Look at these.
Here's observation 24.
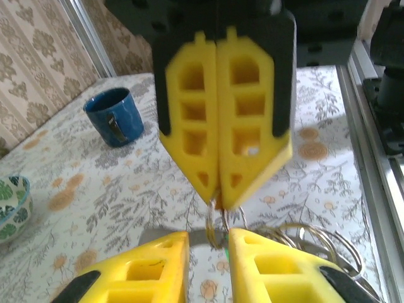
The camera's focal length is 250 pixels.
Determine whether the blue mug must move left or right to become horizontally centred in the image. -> right
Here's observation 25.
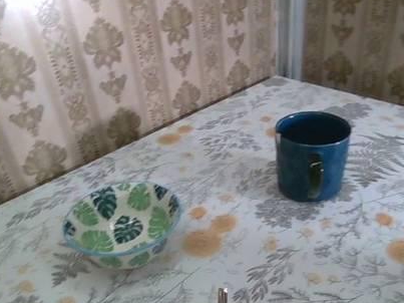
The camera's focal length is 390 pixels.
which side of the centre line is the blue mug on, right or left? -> right
